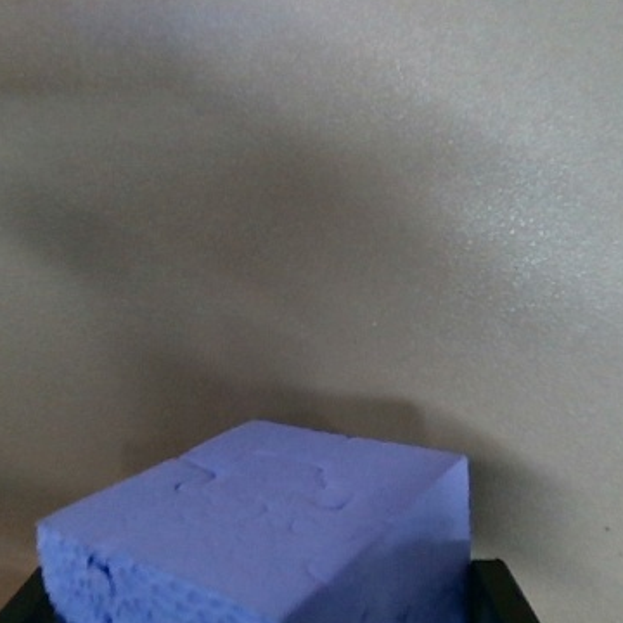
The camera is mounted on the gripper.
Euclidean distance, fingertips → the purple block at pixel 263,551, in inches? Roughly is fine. Something like 2 inches.
